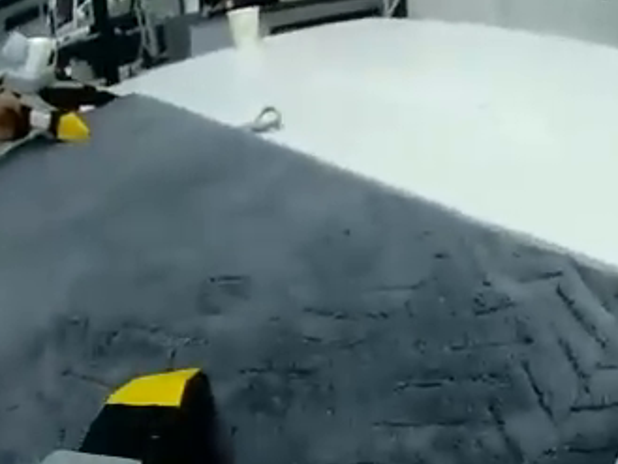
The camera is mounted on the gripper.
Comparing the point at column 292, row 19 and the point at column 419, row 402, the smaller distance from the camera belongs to the point at column 419, row 402.
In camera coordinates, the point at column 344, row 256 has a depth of 6.7 inches.
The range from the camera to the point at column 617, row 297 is 4.6 inches.
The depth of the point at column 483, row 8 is 82.6 inches.
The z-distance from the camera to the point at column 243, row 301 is 6.2 inches.
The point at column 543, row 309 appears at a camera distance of 4.9 inches.
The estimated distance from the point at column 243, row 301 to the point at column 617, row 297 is 5.8 inches.
